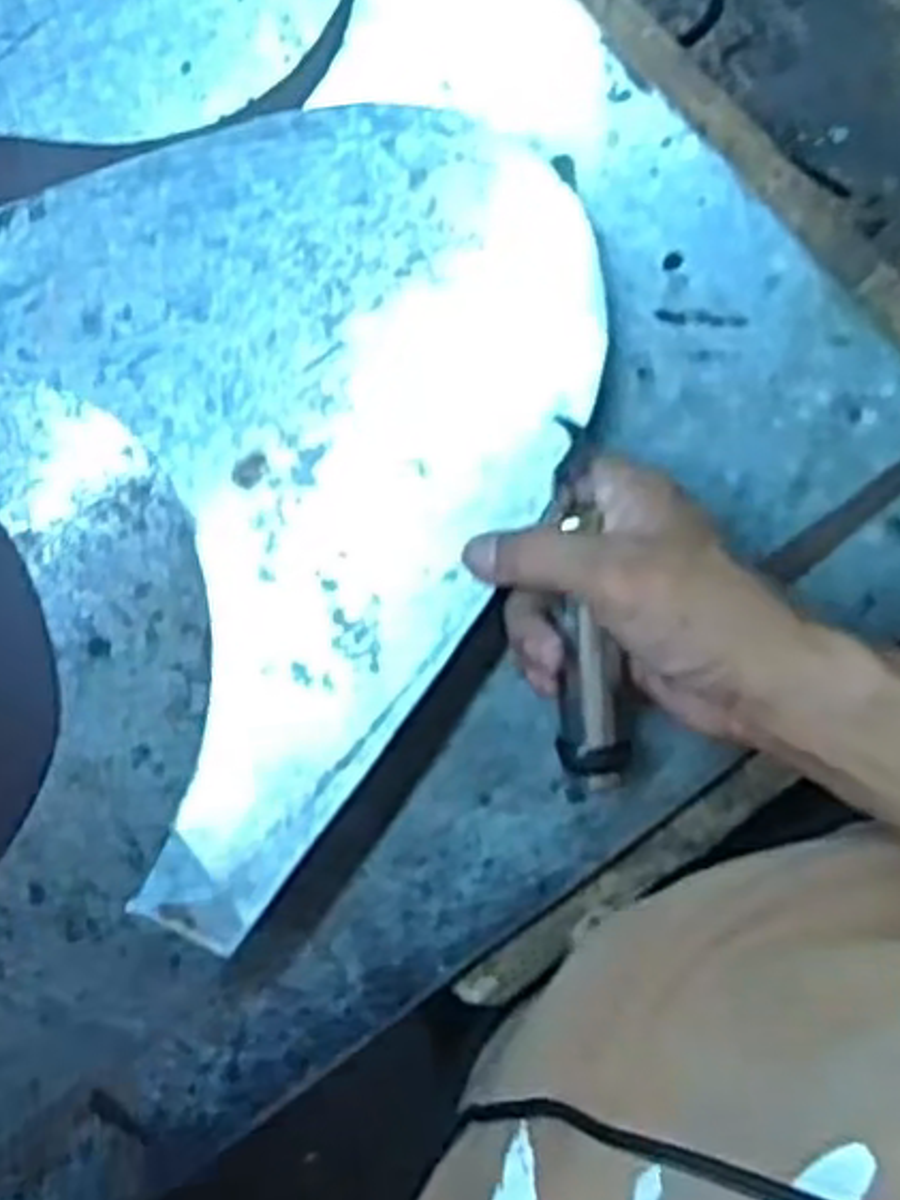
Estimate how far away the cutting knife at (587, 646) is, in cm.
49.9
